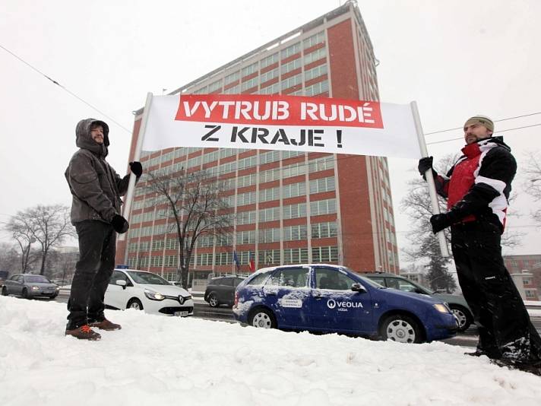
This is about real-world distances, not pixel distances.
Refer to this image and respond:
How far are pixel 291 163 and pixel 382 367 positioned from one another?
144ft

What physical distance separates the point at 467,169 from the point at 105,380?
330cm

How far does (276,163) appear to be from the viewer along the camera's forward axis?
47.0 m

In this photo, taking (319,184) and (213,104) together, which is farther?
(319,184)

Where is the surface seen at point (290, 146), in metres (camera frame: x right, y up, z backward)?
(0.29, 0.82, -4.19)

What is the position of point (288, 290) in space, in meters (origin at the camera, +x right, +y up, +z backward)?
(0.35, -1.73, -5.79)

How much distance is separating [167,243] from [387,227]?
39383 millimetres

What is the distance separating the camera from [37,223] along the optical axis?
41204 millimetres

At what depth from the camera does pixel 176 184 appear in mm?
29469

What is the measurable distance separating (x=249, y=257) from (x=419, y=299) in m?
41.0

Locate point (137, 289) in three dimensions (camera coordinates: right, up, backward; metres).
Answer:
(-3.55, -2.31, -7.64)

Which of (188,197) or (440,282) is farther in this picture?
(440,282)

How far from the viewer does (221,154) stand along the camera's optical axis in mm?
54321

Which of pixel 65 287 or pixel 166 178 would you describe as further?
pixel 65 287

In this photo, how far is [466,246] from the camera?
2628mm

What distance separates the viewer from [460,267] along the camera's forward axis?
2.75m

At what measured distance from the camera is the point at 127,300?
7738mm

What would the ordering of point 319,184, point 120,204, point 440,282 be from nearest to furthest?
point 120,204
point 440,282
point 319,184

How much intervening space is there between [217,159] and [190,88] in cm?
2235

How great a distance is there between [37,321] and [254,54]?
62837mm

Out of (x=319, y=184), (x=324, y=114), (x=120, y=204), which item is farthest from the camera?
(x=319, y=184)

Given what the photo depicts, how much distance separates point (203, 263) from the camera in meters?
49.4

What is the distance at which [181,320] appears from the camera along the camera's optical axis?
3.82 meters
